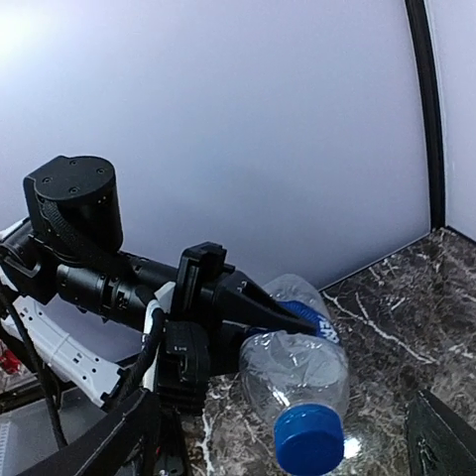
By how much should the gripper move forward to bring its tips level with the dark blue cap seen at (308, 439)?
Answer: ~0.011 m
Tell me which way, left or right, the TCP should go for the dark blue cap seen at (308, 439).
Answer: right
